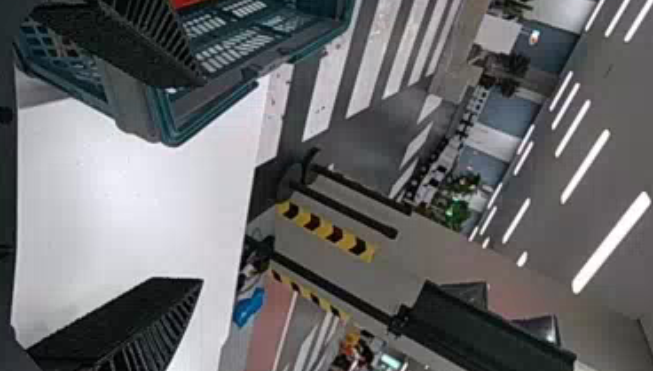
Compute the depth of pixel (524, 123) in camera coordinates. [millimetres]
About 14127 mm.

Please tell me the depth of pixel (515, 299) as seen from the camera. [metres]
About 2.673 m.

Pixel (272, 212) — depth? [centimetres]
About 287.2 cm.

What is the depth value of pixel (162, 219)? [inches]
About 22.8 in.

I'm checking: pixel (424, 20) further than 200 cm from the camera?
Yes.

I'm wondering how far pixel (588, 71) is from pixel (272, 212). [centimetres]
About 922.1 cm.

